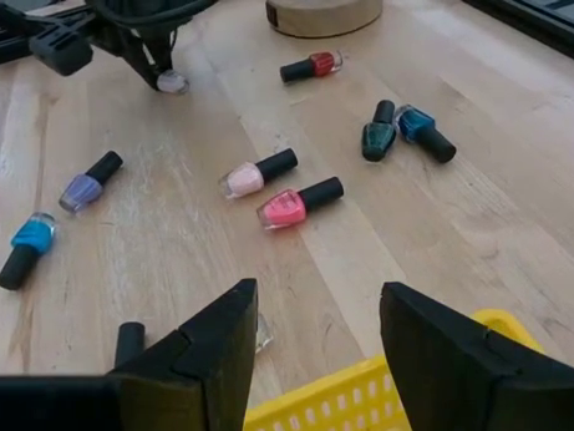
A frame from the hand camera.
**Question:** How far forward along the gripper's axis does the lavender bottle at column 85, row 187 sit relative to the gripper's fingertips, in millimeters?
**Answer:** 214 millimeters

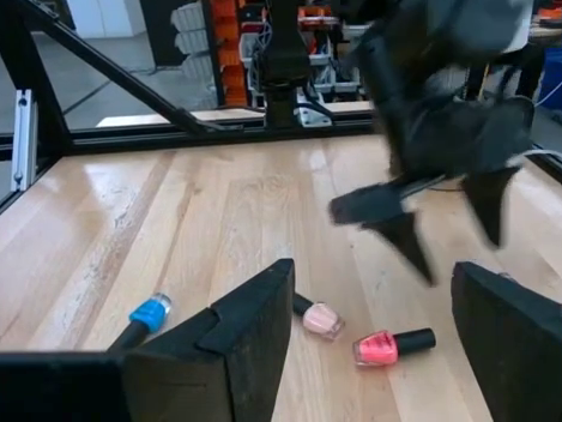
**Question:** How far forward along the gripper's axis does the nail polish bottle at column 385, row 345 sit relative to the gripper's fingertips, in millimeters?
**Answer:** 135 millimeters

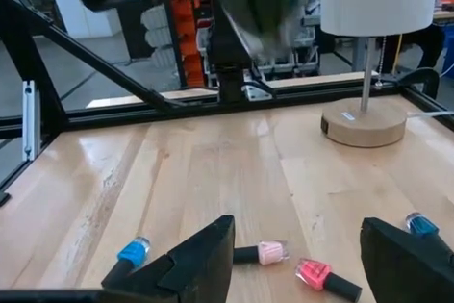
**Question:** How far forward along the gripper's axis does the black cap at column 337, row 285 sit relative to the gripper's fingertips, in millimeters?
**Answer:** 127 millimeters

